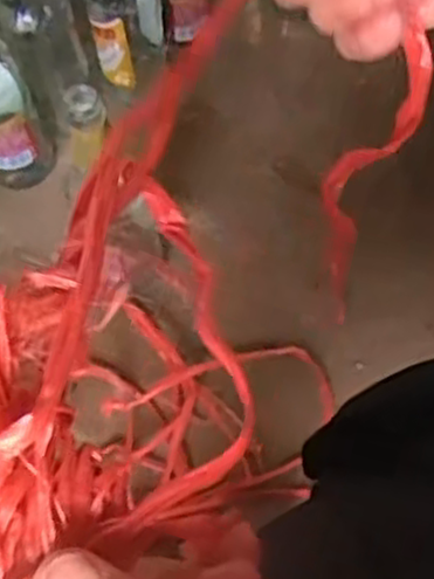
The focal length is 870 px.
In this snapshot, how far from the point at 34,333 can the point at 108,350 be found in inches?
23.28

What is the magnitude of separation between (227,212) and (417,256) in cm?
19.2

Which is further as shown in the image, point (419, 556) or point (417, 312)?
point (417, 312)

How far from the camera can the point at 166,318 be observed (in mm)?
835

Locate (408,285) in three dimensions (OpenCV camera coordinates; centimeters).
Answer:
(18.8, -0.3, 84.7)

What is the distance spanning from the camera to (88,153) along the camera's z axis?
651 millimetres

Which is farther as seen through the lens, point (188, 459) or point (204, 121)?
point (204, 121)

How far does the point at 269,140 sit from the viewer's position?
910 mm

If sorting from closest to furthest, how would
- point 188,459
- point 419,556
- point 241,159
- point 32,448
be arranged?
point 32,448
point 419,556
point 188,459
point 241,159

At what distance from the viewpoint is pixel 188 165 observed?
88.4cm

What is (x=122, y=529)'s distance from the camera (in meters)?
0.218

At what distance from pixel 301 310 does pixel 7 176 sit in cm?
32.3

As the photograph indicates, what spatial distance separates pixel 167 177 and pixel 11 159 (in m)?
0.149

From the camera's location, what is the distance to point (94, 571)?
0.206 metres

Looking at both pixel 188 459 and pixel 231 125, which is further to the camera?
pixel 231 125

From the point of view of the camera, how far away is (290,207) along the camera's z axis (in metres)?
0.894

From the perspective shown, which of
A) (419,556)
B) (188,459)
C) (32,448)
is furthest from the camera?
(188,459)

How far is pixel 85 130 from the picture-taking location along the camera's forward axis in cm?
63.4

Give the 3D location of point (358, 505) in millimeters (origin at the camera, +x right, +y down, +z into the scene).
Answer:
(50, 77, 301)

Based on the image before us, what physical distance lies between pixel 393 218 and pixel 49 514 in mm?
692

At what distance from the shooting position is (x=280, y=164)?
0.906 metres

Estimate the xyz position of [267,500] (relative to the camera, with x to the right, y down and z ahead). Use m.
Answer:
(0.045, 0.188, 0.759)

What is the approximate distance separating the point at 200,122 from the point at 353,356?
28.7 centimetres
